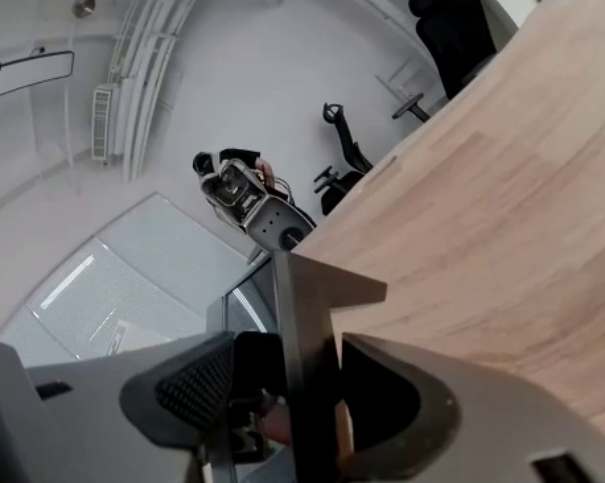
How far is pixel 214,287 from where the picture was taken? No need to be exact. 8 ft.
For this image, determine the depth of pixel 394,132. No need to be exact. 6 ft.
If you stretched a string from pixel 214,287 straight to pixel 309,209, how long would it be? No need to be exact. 5 ft.
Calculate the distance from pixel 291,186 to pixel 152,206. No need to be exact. 6 ft.
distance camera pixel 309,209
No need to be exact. 8 ft.
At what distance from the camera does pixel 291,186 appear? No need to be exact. 7 ft.
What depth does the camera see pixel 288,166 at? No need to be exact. 7 ft.
